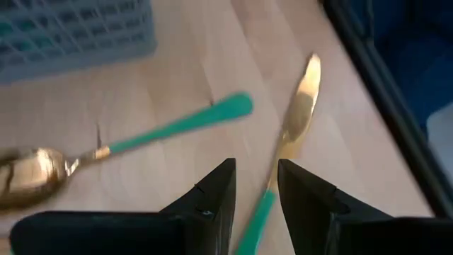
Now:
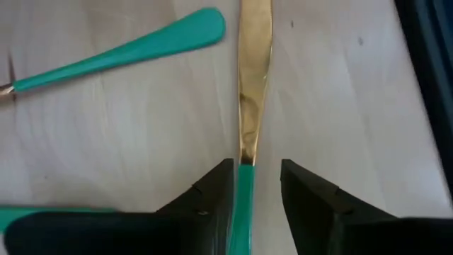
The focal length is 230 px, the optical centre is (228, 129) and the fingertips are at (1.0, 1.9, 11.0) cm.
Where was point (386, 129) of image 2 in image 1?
[371, 167]
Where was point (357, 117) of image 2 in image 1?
[347, 159]
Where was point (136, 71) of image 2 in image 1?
[187, 138]
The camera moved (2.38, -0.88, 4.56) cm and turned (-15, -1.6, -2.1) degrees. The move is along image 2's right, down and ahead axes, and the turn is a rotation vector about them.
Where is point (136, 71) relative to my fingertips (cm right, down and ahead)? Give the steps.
Same point in image 1: (187, 138)
Lens distortion: small
Corrected for the turn = (187, 138) rotated by (15, 1.6, 2.1) degrees = (193, 76)
Disparity in x = 193 - 136 = 57 px
Pixels from centre = 193 - 228 = -35 px
Depth = (focal length · move right - pixels from centre · move ahead) / disparity = (230 · 2.38 - (-35) · 4.56) / 57 = (547.4 - (-159.6)) / 57 = 707 / 57 = 12.4 cm
Right of the camera = (x - centre x) · depth / focal length = (136 - 228) · 12.4 / 230 = -5.0 cm
Down from the camera = (y - centre y) · depth / focal length = (71 - 129) · 12.4 / 230 = -3.1 cm
From the fingertips = (right, down, depth) - fingertips = (-5.0, -3.1, 12.4) - (1.0, 1.9, 11.0) = (-6.0, -5.0, 1.4) cm
Would closing now pinch that exact spot? no
